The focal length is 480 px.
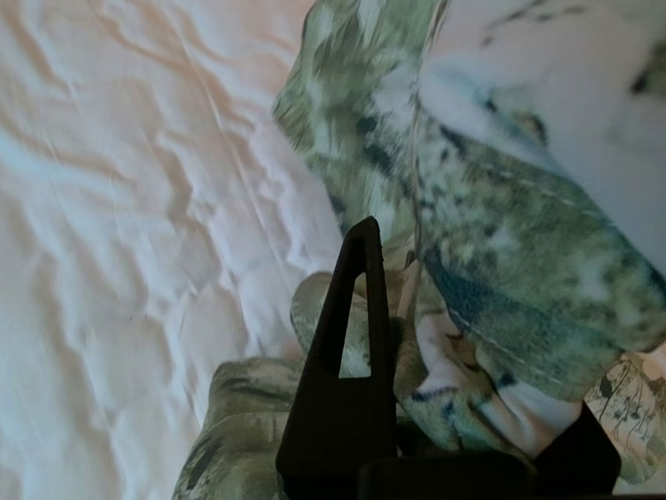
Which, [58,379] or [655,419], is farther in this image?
[655,419]

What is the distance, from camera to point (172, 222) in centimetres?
41.7

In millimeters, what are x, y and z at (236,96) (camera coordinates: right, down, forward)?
(-88, -141, 445)

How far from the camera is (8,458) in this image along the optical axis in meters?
0.370

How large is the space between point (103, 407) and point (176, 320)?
0.087m

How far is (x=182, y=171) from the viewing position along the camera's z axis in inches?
16.72

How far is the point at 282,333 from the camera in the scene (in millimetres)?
419

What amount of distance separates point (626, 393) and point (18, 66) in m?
0.628

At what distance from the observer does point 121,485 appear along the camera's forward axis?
380mm

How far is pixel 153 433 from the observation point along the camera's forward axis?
15.41 inches

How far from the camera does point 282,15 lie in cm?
46.1

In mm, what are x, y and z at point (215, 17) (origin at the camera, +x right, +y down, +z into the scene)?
(-109, -217, 451)

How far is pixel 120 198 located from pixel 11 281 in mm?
104

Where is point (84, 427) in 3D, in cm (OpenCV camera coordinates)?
(-19.6, 14.0, 38.4)

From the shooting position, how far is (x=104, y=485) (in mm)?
378

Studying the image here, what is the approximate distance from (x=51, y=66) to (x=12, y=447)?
0.309m

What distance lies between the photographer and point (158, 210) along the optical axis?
1.366 ft

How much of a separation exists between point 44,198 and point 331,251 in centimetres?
24.0

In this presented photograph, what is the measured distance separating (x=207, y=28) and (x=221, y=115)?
0.086 m
